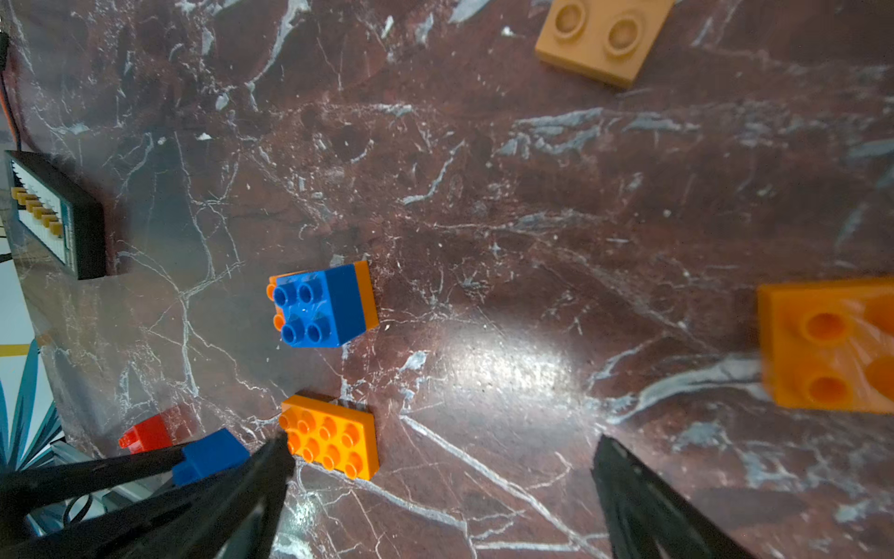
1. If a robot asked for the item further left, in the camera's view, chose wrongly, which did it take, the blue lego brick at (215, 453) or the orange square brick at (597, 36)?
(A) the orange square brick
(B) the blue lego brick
(A) the orange square brick
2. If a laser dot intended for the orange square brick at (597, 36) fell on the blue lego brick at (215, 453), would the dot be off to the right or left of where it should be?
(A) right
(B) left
(B) left
